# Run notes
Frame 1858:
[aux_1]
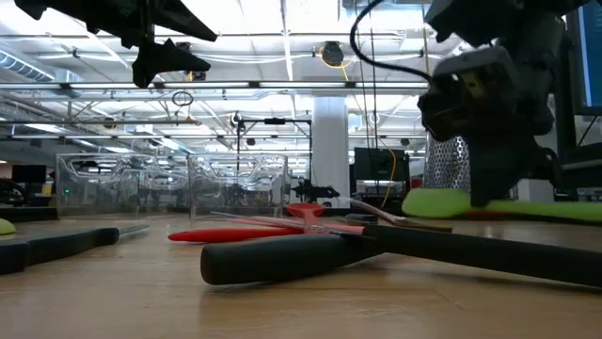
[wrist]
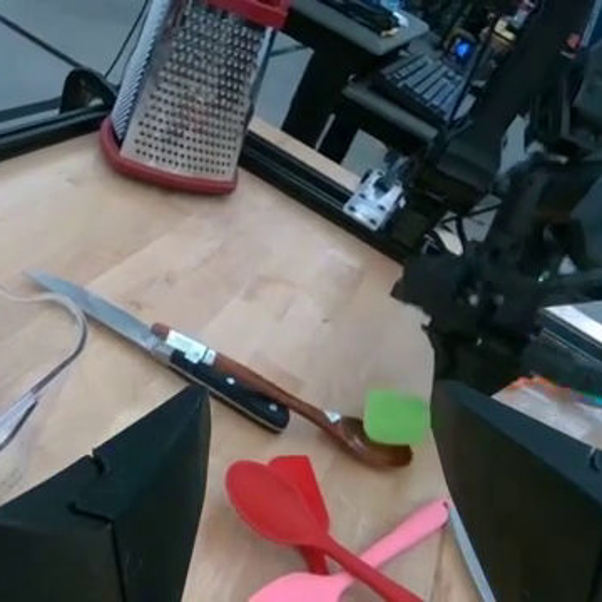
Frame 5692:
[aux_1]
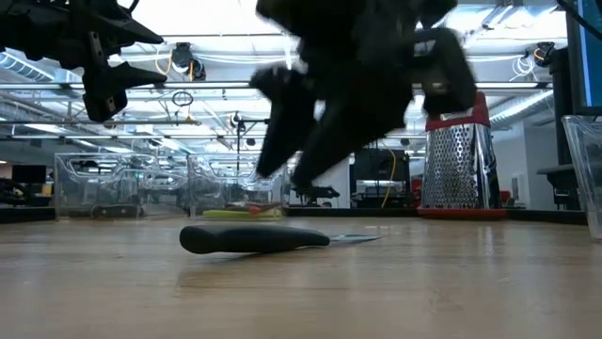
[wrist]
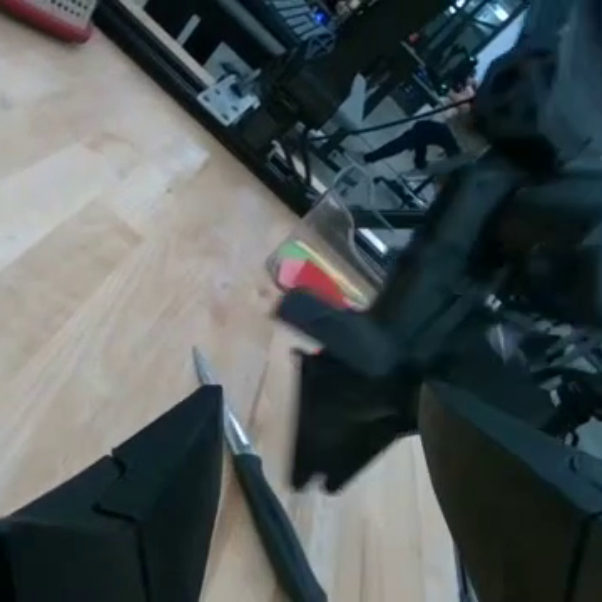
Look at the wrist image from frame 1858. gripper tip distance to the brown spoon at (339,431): 0.310 m.
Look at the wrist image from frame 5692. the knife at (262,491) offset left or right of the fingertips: 0.014 m to the left.
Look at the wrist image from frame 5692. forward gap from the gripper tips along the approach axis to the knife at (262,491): 0.183 m.
